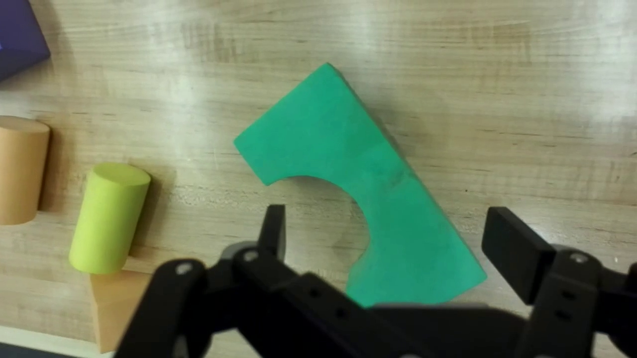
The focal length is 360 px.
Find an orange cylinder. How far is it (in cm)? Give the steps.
Location: (20, 169)
Endpoints: (25, 118), (25, 222)
Size in the image = 222 - 118 = 104 px
Actual size ≈ 8.3 cm
Distance = focal length × actual size / size in the image = 360 × 8.3 / 104 = 28.7 cm
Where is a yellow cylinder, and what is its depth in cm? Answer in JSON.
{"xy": [110, 219], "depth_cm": 26.2}
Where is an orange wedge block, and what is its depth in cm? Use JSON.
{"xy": [117, 304], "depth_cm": 26.1}
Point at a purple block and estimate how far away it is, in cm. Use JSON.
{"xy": [20, 40], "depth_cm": 26.5}
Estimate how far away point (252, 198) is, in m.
0.274
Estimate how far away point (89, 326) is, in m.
0.332
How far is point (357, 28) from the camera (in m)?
0.236
